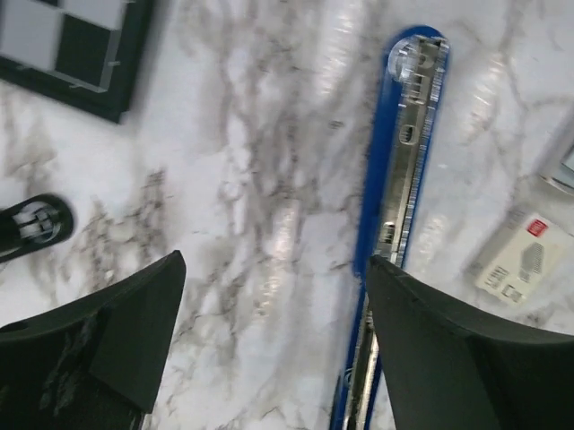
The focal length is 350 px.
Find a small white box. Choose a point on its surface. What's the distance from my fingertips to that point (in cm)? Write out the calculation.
Where the fingertips would meet: at (274, 263), depth ≈ 14.9 cm
Small white box: at (523, 251), depth ≈ 20.1 cm
Ahead = object depth − fingertip depth = 20.1 − 14.9 = 5.2 cm
Right of the fingertips ≈ 14.1 cm
Down from the fingertips ≈ 0.0 cm
Total distance = √(ahead² + right² + down²) = √(5.2² + 14.1² + 0.0²) = 15.0 cm
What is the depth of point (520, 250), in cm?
20.1
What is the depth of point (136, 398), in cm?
10.4
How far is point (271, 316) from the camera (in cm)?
24.6
